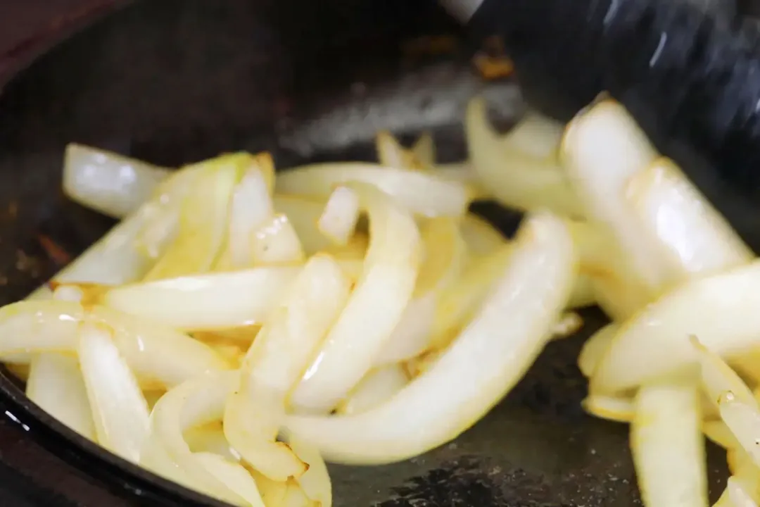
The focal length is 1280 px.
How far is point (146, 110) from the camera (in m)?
0.325
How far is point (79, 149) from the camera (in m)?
0.304
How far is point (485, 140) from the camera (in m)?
0.312
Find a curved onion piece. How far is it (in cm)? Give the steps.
Location: (464, 359)
Opposite edges: (340, 461), (573, 258)
Apparent span = √((573 − 340)² + (461 − 258)²) = 309 px
True span ≈ 6.0 cm
Distance = focal length × true span ÷ apparent span = 1280 × 6.0 ÷ 309 = 24.9 cm
